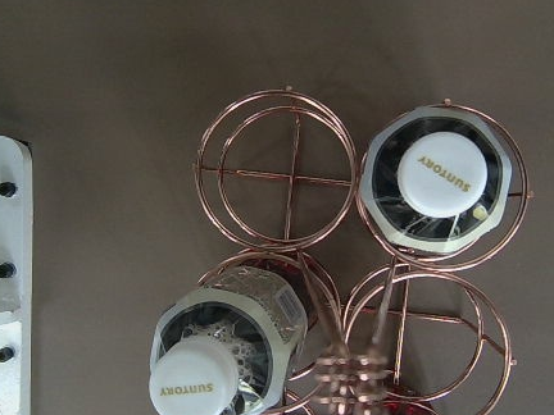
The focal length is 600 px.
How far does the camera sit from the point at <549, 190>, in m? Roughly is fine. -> around 0.41 m
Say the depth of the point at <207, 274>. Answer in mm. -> around 428 mm
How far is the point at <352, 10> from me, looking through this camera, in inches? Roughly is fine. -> around 17 in
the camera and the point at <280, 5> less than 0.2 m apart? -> no
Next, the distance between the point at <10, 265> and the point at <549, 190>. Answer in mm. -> around 390 mm
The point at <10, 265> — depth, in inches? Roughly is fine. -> around 17 in
